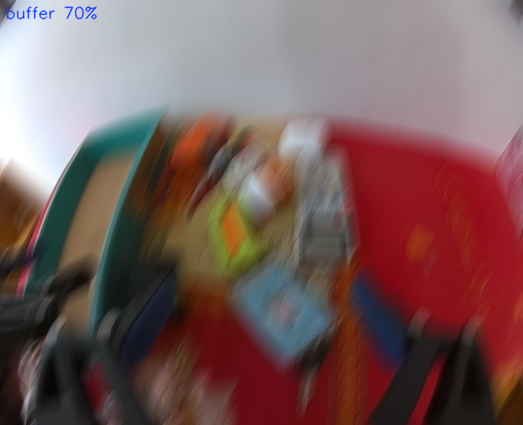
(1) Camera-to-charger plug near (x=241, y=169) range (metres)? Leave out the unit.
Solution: 0.228
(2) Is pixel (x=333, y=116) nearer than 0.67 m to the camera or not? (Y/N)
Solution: Y
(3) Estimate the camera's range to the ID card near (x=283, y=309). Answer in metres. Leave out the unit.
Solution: 0.167
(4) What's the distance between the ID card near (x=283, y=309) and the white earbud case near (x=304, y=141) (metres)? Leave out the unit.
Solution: 0.192
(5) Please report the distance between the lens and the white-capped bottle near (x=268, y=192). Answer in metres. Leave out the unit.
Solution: 0.202
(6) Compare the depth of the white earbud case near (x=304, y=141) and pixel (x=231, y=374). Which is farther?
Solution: white earbud case near (x=304, y=141)
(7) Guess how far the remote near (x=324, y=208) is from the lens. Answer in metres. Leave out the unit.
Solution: 0.211
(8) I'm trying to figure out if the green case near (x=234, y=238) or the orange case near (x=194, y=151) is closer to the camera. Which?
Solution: green case
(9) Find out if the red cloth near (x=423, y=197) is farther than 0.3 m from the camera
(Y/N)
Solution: N
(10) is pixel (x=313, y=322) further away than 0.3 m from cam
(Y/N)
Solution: N
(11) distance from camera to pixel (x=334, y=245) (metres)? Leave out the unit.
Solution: 0.191
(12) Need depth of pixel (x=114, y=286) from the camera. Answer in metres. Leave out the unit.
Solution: 0.169
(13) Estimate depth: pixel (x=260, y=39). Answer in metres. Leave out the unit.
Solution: 0.194
